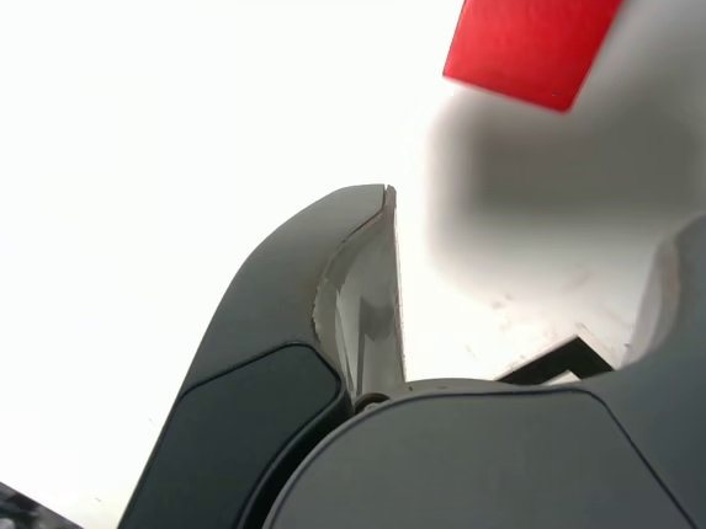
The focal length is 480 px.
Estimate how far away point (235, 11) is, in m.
0.186
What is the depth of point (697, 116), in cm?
17.2
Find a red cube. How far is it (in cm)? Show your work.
Pixel: (535, 22)
Endpoints: (466, 2), (602, 42)
Apparent size = √((602 - 466)² + (42 - 2)²) = 142 px
Actual size ≈ 4.0 cm
Distance = focal length · actual size / apparent size = 480 · 4.0 / 142 = 13.5 cm
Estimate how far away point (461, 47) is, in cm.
14.0
